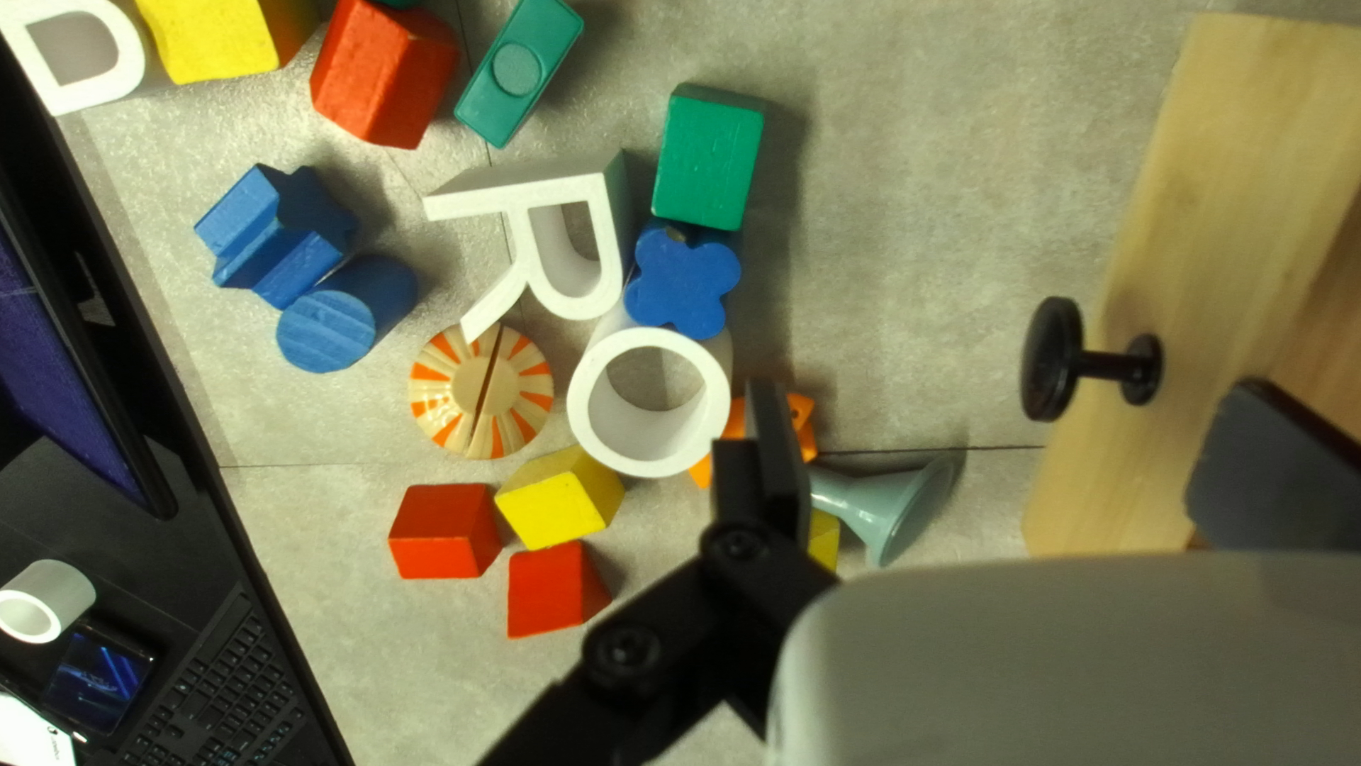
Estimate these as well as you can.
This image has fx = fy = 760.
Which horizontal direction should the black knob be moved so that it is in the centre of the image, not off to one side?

Left.

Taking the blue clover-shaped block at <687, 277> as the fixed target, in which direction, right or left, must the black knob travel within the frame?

Left.

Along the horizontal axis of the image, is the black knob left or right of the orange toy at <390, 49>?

Right.

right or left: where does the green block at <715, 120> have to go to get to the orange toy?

Left.

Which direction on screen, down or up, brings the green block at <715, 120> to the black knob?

Down.

